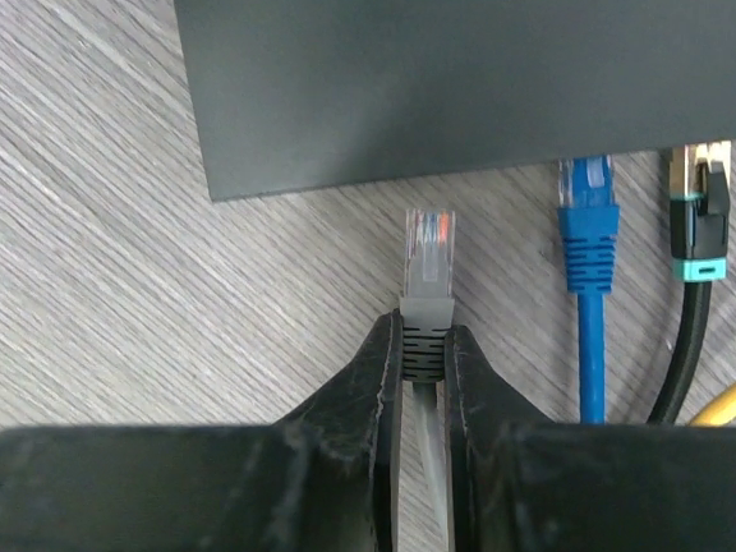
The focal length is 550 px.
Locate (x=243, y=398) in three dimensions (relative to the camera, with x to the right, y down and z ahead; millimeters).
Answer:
(-34, 34, 159)

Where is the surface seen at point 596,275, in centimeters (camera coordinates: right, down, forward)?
(5.6, 0.0, 12.9)

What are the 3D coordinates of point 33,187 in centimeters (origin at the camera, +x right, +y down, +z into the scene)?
(-8.4, -2.3, 15.1)

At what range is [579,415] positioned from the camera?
155 mm

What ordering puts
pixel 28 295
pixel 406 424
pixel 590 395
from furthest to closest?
pixel 28 295 → pixel 590 395 → pixel 406 424

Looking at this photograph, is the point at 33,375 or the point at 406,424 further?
the point at 33,375

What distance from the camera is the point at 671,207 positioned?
13.2 centimetres

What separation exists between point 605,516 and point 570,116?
10.3 centimetres

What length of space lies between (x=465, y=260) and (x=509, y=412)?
7.0cm

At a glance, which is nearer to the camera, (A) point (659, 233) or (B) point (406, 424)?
(B) point (406, 424)

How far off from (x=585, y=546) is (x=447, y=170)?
0.322ft

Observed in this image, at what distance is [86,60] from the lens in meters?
0.14

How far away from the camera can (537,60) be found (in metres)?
0.11

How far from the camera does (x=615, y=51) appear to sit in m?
0.11

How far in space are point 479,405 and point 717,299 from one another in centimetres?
10.3

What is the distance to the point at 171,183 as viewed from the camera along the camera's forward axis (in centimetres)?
14.9

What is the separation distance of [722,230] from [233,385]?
0.442 ft

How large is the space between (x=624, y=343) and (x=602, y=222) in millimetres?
43

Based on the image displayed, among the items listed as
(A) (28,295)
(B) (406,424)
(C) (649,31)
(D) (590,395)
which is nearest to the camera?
(B) (406,424)

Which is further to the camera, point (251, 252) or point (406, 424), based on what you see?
point (251, 252)

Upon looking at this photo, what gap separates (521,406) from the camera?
0.278 feet

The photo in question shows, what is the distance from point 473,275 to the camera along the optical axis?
0.488 ft

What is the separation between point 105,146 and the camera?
148 mm
